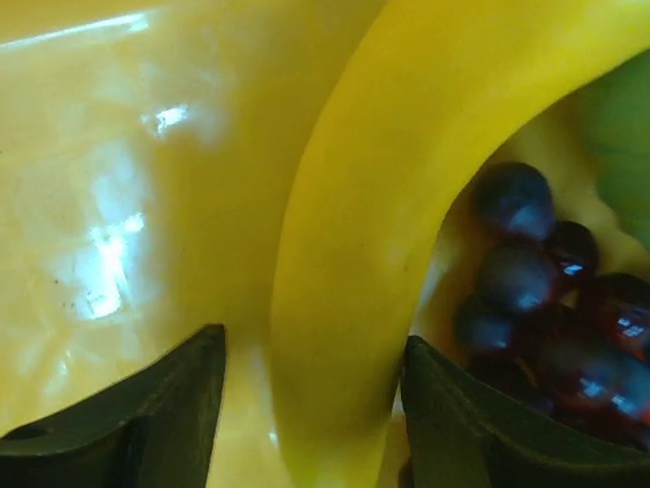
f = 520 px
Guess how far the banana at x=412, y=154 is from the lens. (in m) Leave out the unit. 0.099
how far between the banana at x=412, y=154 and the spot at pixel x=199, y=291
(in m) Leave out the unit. 0.076
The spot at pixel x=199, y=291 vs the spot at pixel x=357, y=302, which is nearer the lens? spot at pixel x=357, y=302
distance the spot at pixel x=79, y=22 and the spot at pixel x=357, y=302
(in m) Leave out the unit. 0.091
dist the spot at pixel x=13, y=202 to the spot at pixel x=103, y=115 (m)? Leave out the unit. 0.033
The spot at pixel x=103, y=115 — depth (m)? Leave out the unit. 0.129
